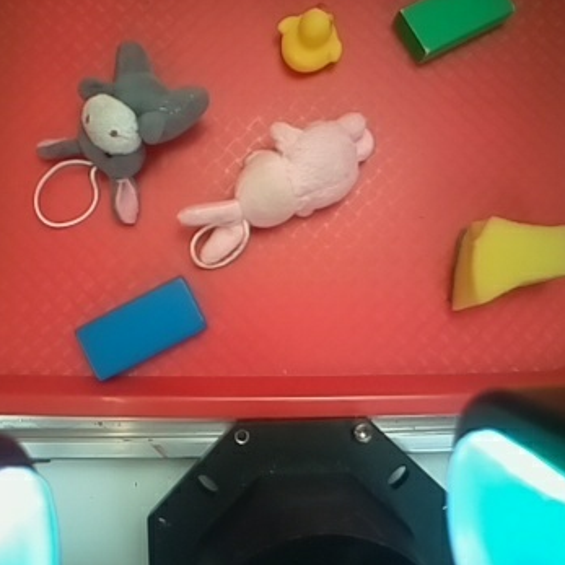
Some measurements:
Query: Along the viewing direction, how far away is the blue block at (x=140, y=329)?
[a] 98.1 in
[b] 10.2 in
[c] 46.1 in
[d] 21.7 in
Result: [b] 10.2 in
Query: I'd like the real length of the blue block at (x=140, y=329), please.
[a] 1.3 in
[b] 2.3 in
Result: [b] 2.3 in
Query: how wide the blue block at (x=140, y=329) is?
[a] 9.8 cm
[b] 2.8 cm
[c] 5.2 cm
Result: [b] 2.8 cm
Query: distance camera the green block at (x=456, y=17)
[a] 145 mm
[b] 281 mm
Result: [b] 281 mm
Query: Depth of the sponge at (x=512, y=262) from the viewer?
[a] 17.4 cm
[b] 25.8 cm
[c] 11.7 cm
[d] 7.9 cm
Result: [b] 25.8 cm
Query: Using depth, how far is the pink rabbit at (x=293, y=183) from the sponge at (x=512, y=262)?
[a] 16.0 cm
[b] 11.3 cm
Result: [b] 11.3 cm
